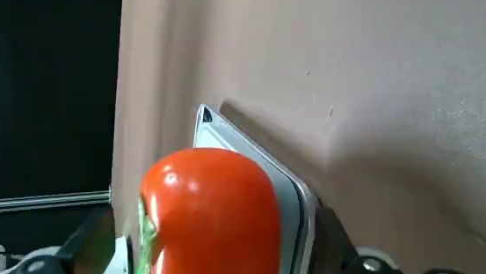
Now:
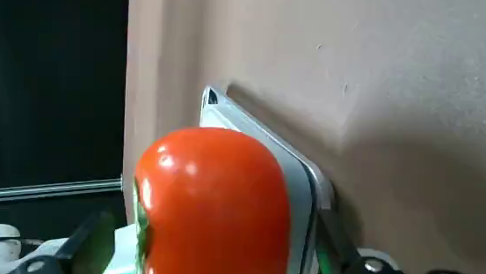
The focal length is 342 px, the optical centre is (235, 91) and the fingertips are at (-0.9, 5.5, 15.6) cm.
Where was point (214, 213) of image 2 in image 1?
[214, 225]
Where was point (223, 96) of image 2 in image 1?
[217, 114]
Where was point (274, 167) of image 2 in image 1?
[267, 185]
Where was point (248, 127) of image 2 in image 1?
[240, 144]
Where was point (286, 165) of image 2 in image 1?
[278, 182]
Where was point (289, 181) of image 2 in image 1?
[280, 196]
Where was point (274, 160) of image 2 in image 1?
[268, 179]
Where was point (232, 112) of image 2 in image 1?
[226, 130]
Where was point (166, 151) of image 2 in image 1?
[171, 171]
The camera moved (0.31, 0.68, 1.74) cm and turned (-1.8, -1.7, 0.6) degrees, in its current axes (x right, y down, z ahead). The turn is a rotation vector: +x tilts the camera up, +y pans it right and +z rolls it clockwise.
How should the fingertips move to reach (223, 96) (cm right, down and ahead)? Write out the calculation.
Same point in image 1: (217, 114)
Lens distortion: small
With the camera's turn undone = (217, 114) rotated by (1.8, 1.7, -0.6) degrees = (227, 103)
Parallax in y = 103 - 96 = 7 px, too small to triangulate
Depth by eye ≈ 29.5 cm
Right of the camera = (x - centre x) × depth / focal length = (223 - 235) × 29.5 / 342 = -1.0 cm
Down from the camera = (y - centre y) × depth / focal length = (96 - 91) × 29.5 / 342 = 0.4 cm
From the fingertips = (right, down, depth) - fingertips = (-1.0, 0.4, 29.5) - (-0.9, 5.5, 15.6) = (-0.1, -5.1, 13.9) cm
Would the fingertips close on that exact spot? no
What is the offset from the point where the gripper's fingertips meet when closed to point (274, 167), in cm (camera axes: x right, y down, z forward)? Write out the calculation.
Same point in image 1: (267, 185)
Lens distortion: small
With the camera's turn undone = (267, 185) rotated by (1.8, 1.7, -0.6) degrees = (278, 173)
Parallax in y = 173 - 167 = 6 px, too small to triangulate
Depth by eye ≈ 14.5 cm
Right of the camera = (x - centre x) × depth / focal length = (274 - 235) × 14.5 / 342 = 1.7 cm
Down from the camera = (y - centre y) × depth / focal length = (167 - 91) × 14.5 / 342 = 3.2 cm
From the fingertips = (right, down, depth) - fingertips = (1.7, 3.2, 14.5) - (-0.9, 5.5, 15.6) = (2.6, -2.3, -1.1) cm
Would the fingertips close on that exact spot? no
